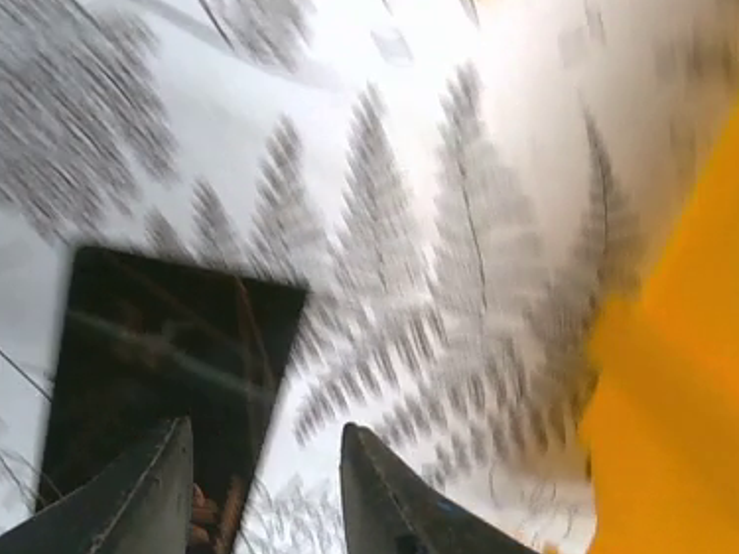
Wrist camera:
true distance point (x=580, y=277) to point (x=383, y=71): 6.7 centimeters
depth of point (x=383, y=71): 15.8 centimeters
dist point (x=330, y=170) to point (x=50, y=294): 6.6 centimeters
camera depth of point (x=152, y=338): 17.0 centimeters
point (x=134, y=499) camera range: 9.7 centimeters
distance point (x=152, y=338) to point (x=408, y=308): 5.9 centimeters
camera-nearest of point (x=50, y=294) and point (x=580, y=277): Point (x=50, y=294)
